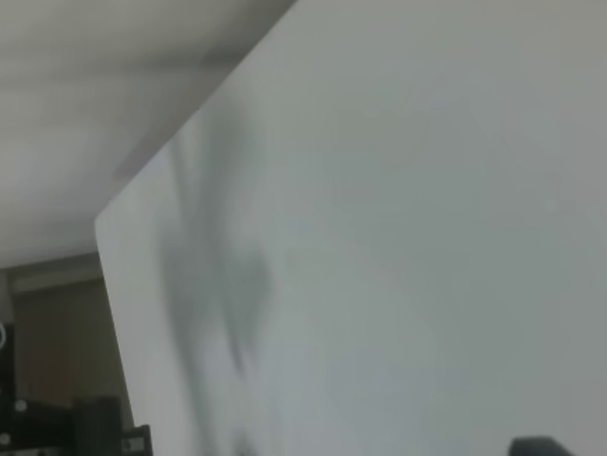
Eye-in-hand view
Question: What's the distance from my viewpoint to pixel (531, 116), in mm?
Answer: 233 millimetres.

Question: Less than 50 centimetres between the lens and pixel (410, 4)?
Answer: Yes.

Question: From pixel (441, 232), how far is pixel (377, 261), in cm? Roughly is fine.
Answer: 5 centimetres.

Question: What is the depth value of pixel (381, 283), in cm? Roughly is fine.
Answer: 33 centimetres.

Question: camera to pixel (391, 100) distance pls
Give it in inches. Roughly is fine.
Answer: 12 inches.

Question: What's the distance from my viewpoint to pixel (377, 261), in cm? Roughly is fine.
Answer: 33 centimetres.

